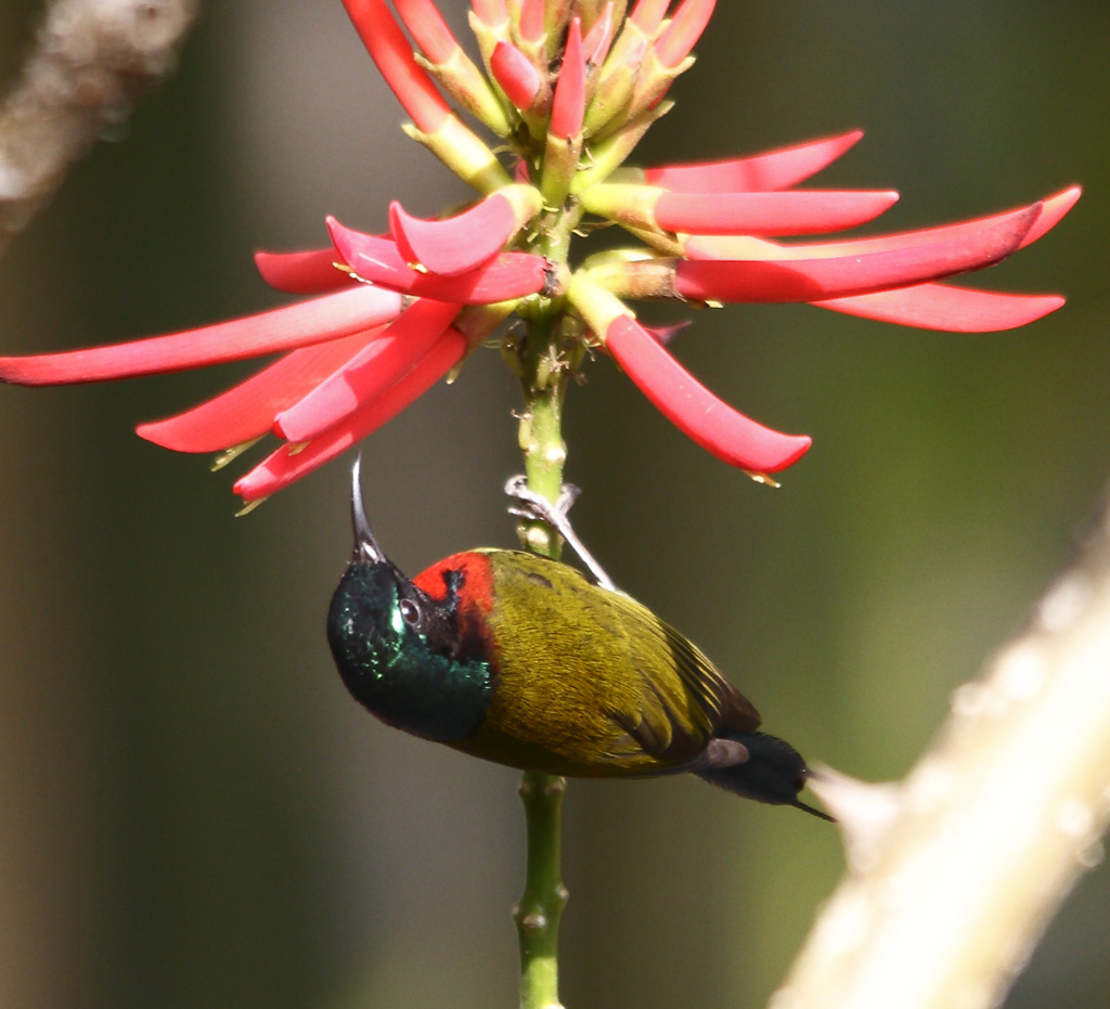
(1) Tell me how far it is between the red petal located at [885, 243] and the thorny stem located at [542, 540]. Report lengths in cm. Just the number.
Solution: 6.0
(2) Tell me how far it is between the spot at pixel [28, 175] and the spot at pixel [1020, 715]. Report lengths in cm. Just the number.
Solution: 13.2
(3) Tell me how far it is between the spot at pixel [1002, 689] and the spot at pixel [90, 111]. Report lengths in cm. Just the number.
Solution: 12.7
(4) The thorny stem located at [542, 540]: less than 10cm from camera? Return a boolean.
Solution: false
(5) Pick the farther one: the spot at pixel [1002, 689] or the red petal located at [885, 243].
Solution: red petal located at [885, 243]
